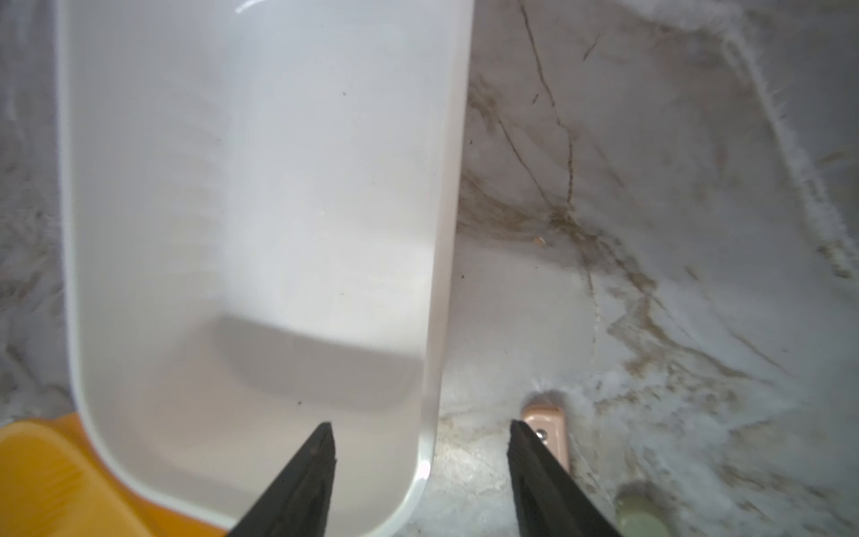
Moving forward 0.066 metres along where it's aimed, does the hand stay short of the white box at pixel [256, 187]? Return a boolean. true
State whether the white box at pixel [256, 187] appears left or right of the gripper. left
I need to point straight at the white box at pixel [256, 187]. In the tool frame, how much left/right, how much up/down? left 0.103 metres and up 0.047 metres
